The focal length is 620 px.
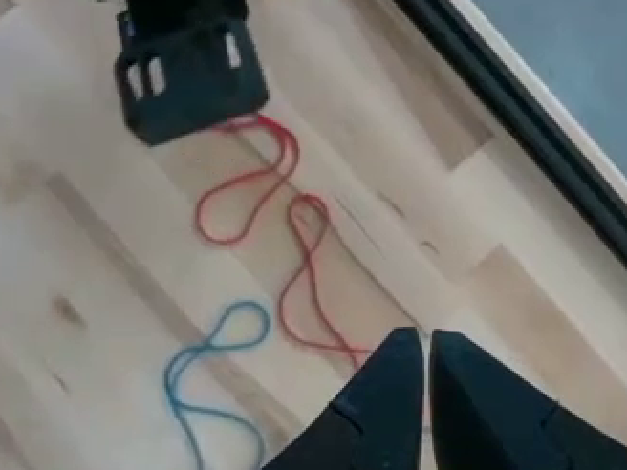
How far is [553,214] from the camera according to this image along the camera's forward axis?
39.2 centimetres

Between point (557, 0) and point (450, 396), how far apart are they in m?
1.443

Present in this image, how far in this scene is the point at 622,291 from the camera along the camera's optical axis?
38.6 cm

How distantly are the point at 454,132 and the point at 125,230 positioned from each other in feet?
0.696

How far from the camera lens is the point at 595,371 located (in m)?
0.378

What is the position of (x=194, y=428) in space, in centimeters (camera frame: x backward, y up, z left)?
(-36.3, -11.2, 6.8)

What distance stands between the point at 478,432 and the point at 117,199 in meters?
0.341

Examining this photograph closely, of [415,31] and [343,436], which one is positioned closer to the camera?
[343,436]

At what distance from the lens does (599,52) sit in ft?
4.308

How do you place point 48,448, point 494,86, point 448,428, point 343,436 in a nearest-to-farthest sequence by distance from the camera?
point 343,436 → point 448,428 → point 48,448 → point 494,86

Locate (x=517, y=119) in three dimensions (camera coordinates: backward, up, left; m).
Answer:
(-0.389, 0.074, -0.131)

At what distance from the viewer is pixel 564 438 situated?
0.064 m

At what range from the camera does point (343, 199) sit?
0.388 metres

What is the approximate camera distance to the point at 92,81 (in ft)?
1.288

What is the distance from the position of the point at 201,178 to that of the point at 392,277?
0.131 m

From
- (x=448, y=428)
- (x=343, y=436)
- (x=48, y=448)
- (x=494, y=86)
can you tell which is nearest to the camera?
(x=343, y=436)

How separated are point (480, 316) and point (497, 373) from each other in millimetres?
309

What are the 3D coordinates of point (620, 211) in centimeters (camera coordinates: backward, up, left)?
(-37.9, 1.5, -19.6)

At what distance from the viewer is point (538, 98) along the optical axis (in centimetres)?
39.1

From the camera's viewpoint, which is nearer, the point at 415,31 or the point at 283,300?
the point at 283,300

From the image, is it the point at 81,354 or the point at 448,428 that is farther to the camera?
the point at 81,354

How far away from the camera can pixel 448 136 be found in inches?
15.65

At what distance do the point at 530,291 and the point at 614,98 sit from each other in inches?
43.43
